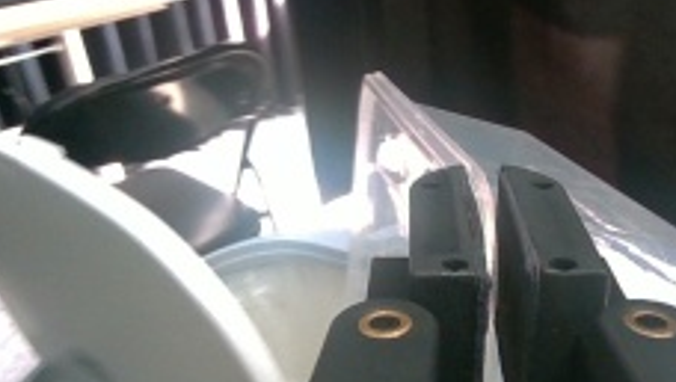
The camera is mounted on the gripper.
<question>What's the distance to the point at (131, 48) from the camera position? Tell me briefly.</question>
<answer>About 2.27m from the camera.</answer>
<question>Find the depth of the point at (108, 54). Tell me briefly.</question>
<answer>Maybe 2.19m.</answer>
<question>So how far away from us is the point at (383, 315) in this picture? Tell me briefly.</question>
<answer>Depth: 0.07m.</answer>
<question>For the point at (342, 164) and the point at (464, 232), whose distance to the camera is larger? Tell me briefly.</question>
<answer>My answer is the point at (342, 164).</answer>
